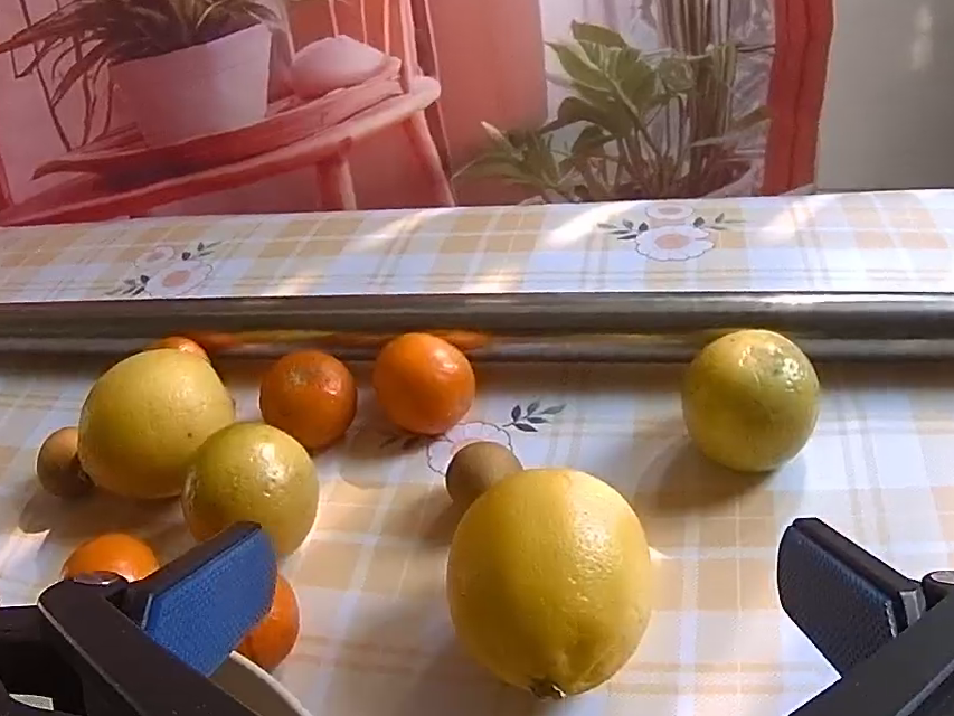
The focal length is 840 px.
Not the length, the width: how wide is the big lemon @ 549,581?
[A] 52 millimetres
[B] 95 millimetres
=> [A]
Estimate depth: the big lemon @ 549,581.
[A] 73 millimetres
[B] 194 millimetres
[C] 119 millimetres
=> [B]
